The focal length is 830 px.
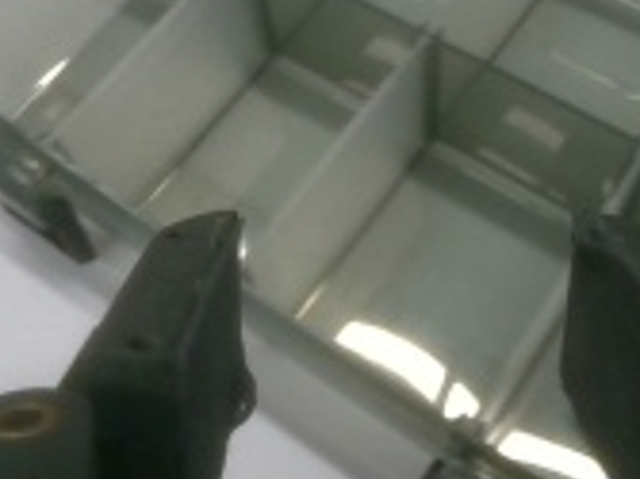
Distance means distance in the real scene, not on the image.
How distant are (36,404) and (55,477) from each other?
0.010m

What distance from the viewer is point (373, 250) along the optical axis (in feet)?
0.629

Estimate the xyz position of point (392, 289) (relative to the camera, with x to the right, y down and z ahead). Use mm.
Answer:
(16, 11, 188)

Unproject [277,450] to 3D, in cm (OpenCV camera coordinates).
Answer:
(-0.9, 4.4, 17.7)

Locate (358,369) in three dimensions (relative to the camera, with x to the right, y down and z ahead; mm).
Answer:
(6, 22, 139)

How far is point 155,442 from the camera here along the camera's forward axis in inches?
2.76

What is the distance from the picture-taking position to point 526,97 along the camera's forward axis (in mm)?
164

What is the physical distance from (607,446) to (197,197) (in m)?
0.133

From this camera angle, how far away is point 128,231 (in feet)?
0.548

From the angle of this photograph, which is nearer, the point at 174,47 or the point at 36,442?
the point at 36,442

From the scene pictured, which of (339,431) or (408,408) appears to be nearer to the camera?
(408,408)

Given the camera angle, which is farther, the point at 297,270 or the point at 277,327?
the point at 297,270

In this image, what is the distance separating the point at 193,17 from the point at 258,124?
0.038 metres

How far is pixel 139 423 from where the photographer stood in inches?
2.75

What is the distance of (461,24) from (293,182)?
55 millimetres

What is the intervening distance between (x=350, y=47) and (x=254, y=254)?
6.6 centimetres

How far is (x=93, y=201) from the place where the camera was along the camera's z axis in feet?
0.542

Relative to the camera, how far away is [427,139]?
0.198m

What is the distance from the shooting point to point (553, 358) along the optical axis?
0.178m

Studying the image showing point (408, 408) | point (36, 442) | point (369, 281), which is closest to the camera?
point (36, 442)

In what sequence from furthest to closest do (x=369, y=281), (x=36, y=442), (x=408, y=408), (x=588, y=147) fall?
(x=369, y=281)
(x=588, y=147)
(x=408, y=408)
(x=36, y=442)

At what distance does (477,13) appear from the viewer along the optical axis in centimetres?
18.3

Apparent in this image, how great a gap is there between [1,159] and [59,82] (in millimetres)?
54
